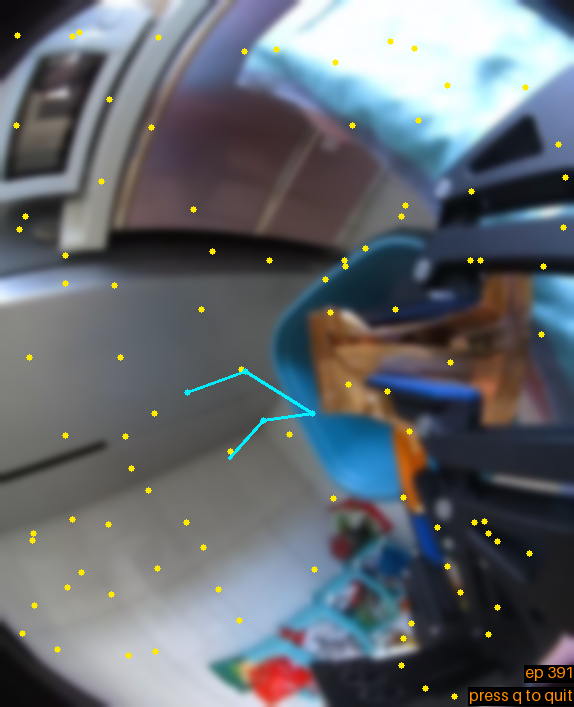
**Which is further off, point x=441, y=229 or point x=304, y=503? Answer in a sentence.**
Point x=304, y=503 lies farther out.

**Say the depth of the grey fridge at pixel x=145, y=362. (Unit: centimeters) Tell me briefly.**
Estimated at 48.6 centimetres.

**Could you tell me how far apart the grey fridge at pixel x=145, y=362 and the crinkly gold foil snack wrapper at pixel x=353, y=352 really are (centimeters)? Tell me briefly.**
Roughly 50.2 centimetres in a straight line.

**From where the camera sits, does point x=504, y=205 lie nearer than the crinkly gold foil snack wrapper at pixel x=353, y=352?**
yes

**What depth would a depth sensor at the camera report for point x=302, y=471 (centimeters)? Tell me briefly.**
126.5 centimetres from the camera.

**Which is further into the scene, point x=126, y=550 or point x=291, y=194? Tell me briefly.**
Looks like point x=126, y=550.

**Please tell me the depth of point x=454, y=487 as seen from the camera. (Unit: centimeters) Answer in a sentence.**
It's 6.6 centimetres away.

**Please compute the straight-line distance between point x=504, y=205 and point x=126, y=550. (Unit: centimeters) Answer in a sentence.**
That's roughly 122.0 centimetres.

